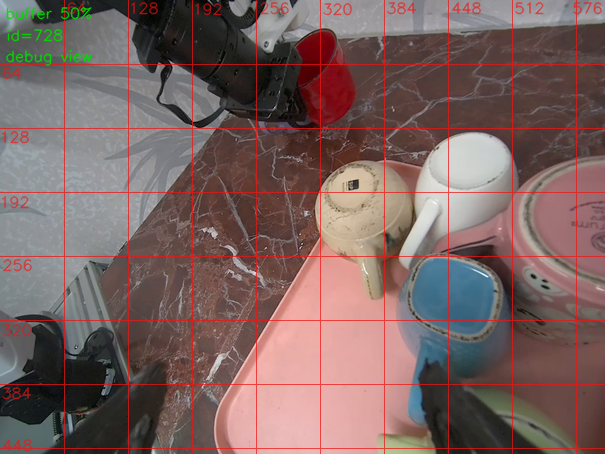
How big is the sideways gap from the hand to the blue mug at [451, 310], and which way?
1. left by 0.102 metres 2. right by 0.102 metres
2. right by 0.102 metres
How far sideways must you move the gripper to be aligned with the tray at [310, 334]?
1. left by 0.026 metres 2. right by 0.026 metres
2. right by 0.026 metres
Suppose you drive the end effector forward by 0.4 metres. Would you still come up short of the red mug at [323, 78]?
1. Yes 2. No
2. No
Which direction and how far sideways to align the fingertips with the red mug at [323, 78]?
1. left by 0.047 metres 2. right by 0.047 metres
2. right by 0.047 metres
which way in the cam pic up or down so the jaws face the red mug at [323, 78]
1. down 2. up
2. up
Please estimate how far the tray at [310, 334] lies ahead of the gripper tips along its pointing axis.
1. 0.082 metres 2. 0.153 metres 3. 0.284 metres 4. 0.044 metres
2. 0.153 metres
